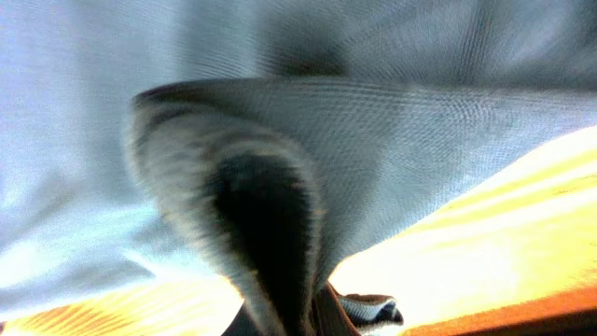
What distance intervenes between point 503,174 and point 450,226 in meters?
0.036

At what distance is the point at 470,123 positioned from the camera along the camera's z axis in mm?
111

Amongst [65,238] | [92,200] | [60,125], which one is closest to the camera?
[60,125]

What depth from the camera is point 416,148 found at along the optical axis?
0.118 meters

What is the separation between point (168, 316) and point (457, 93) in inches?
11.10

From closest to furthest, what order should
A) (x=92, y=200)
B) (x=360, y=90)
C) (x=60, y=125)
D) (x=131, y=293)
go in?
(x=360, y=90) → (x=60, y=125) → (x=92, y=200) → (x=131, y=293)

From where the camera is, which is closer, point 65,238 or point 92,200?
point 92,200

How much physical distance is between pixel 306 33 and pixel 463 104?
6.1 cm

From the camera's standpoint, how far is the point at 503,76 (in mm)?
101

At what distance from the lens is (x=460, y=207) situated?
0.460ft

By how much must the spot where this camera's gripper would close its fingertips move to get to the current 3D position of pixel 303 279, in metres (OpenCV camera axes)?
(0.002, -0.005, -0.016)

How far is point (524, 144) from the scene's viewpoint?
0.377 ft

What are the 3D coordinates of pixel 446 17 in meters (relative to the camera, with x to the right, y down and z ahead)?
(0.048, -0.047, 0.095)

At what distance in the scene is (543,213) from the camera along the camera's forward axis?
0.133m

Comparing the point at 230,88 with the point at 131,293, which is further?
the point at 131,293

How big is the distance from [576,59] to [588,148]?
38 mm

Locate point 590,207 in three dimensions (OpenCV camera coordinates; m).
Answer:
(0.125, 0.017, 0.128)

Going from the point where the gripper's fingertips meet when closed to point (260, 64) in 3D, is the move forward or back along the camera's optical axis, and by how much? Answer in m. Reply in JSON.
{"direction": "forward", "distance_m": 0.020}

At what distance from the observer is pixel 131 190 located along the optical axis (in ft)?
0.547

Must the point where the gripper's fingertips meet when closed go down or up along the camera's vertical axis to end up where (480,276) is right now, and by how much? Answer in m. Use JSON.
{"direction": "down", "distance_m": 0.026}

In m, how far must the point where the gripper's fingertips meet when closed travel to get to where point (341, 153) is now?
0.050

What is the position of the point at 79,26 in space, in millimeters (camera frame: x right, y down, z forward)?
(-84, -55, 117)

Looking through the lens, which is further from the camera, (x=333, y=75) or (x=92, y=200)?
(x=92, y=200)

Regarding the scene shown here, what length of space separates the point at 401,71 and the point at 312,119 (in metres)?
0.035

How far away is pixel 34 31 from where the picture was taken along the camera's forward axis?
0.119 m

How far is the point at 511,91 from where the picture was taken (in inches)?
4.06

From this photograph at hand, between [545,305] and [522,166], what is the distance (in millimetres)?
104
